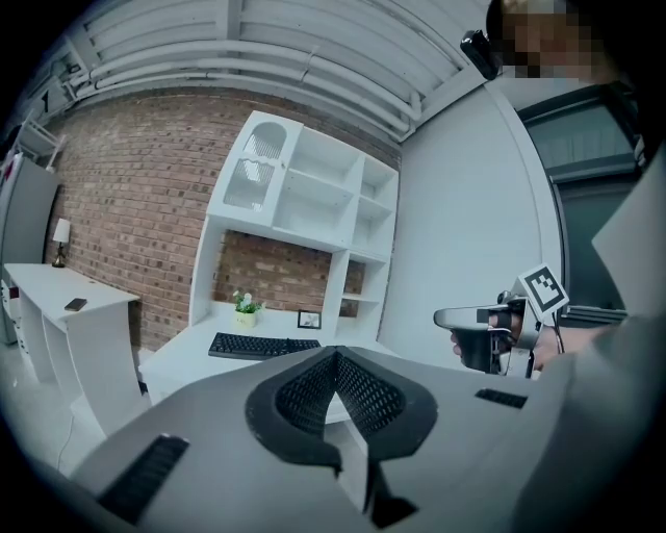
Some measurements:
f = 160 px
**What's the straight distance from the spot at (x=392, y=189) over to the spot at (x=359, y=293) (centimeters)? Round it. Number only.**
79

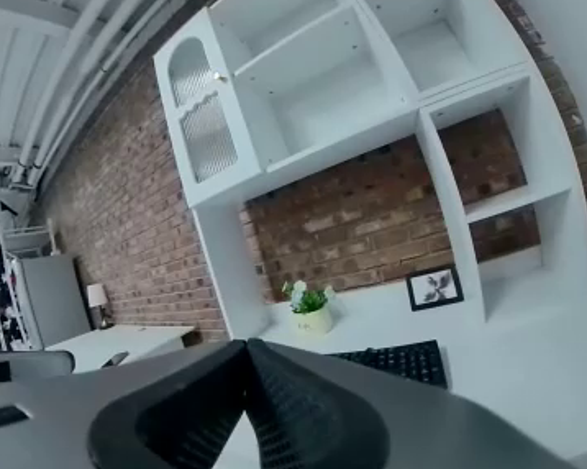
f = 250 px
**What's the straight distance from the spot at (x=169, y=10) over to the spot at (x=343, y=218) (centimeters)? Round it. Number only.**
158

